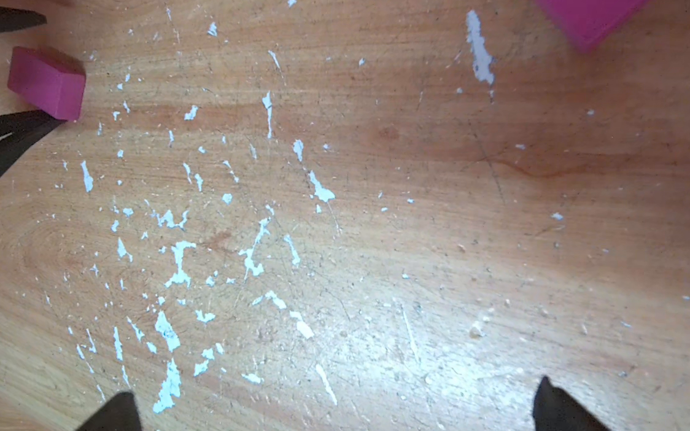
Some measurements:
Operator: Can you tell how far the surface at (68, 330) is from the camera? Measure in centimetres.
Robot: 30.1 cm
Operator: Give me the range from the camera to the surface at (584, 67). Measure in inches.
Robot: 5.8 in
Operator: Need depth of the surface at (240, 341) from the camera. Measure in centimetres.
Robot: 23.1 cm
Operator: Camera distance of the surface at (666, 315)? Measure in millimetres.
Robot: 146 mm
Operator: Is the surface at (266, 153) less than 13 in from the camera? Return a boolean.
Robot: true
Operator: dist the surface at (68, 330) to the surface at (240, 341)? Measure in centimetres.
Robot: 15.9 cm
